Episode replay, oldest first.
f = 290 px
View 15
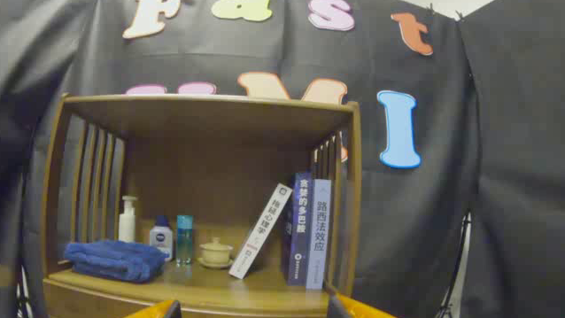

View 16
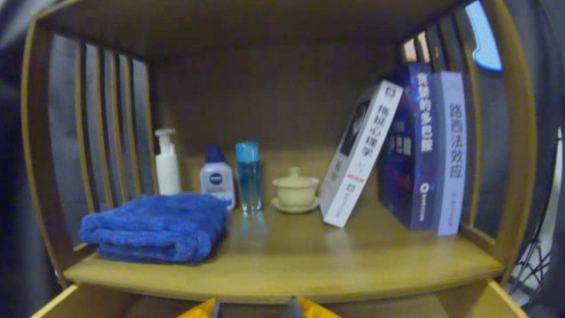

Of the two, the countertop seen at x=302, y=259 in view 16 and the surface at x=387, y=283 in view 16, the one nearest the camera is the surface at x=387, y=283 in view 16.
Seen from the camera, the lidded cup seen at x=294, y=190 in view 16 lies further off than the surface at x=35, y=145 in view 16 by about 8.9 inches.
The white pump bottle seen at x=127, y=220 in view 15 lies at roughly 25.6 inches from the camera.
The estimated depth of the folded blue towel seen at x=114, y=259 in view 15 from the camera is 17.4 inches.
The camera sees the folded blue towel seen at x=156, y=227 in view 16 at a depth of 12.1 inches.
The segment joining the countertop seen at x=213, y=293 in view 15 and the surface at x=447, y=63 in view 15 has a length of 50.7 inches.
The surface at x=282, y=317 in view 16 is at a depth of 14.0 inches.
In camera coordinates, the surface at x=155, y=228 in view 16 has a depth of 12.1 inches.
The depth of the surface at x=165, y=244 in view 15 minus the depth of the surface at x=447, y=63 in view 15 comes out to -15.1 inches.
